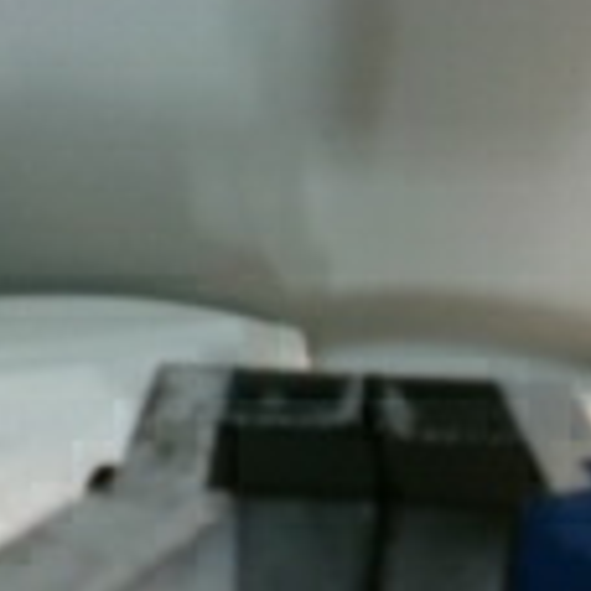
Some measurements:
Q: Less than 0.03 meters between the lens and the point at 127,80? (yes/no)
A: no
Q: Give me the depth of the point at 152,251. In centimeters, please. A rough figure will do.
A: 9 centimeters
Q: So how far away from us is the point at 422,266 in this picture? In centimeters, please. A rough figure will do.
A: 9 centimeters
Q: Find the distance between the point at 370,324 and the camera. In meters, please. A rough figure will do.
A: 0.09 meters
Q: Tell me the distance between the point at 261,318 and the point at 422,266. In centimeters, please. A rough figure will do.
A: 2 centimeters
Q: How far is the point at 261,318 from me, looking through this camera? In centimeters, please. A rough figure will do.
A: 9 centimeters
